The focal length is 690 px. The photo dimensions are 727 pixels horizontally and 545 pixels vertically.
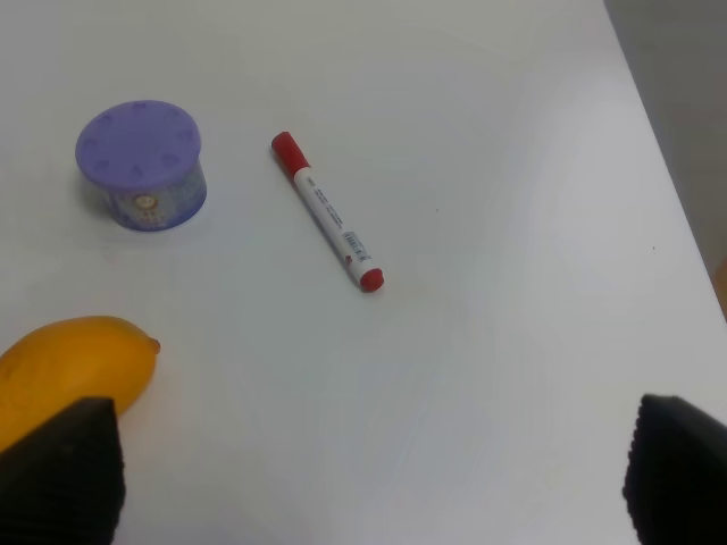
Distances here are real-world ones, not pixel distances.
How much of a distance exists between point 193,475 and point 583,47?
48.5 cm

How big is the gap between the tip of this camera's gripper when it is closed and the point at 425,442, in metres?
0.28

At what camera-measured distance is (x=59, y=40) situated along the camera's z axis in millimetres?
616

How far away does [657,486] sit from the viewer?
0.11m

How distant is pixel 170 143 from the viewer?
17.83 inches

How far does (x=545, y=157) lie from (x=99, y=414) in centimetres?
47.5

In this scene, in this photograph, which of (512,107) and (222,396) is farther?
(512,107)

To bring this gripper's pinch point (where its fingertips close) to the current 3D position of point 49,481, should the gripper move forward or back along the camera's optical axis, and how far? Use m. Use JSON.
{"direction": "back", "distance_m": 0.027}

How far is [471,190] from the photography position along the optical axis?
1.682 ft

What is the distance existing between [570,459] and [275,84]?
0.38m

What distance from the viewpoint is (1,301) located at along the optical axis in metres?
0.45

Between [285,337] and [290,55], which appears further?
[290,55]

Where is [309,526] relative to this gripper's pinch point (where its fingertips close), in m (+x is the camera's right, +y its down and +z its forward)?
(-0.032, 0.103, 0.245)

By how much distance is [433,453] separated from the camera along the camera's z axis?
39.0 centimetres

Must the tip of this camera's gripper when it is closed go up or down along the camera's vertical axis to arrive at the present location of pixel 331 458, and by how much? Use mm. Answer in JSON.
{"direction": "down", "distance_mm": 73}

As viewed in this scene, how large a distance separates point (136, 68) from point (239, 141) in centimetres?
13.0

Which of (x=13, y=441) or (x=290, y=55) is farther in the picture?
(x=290, y=55)

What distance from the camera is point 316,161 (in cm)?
52.9

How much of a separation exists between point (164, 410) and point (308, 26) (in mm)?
387

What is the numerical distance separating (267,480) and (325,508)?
35 mm

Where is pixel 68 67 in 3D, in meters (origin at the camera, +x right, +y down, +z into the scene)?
(-0.253, -0.175, 0.594)

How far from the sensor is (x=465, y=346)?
17.01 inches

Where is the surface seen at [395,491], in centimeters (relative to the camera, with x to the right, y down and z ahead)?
(1.6, 11.8, 37.7)

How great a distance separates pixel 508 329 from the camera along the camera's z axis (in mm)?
440

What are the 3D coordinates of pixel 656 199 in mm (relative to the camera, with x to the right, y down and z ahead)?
(211, -54, 509)
